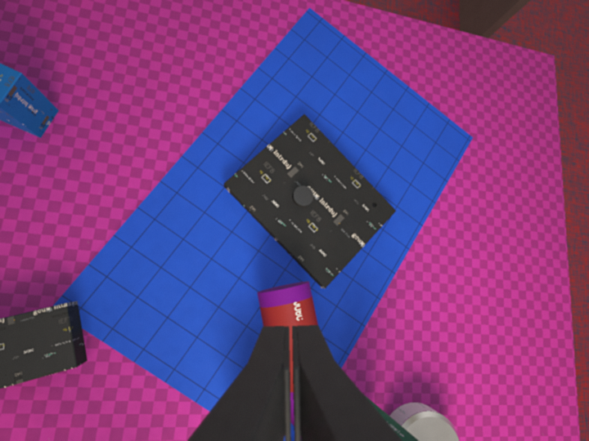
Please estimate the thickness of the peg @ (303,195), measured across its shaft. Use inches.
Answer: 0.9in.
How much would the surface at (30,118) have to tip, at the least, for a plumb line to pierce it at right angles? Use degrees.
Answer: 90°.
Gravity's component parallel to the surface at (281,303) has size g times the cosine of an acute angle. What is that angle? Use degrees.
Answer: 71°.
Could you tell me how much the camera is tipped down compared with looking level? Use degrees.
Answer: 75°.
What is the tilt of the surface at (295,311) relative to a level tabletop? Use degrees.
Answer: 6°.
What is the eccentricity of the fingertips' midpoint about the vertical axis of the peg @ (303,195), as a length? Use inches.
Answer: 5.3in.
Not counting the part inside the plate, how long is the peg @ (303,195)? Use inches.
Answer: 0.3in.
